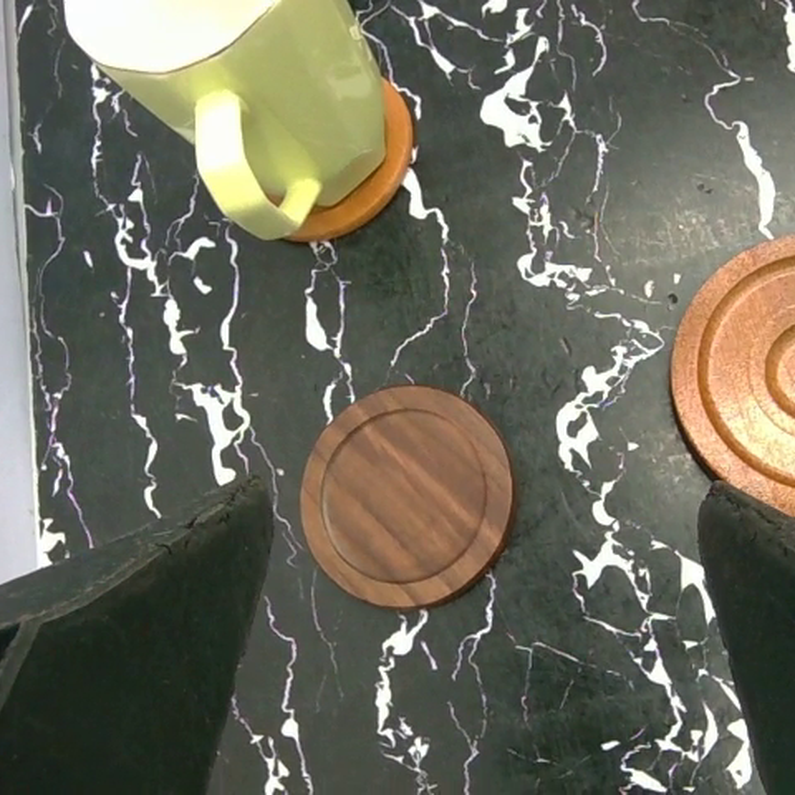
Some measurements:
To line the gripper up with the yellow mug, it needs to move 7.4 centimeters left.
In the gripper's forward direction, the gap from the tips to the yellow mug measures 14.1 centimeters.
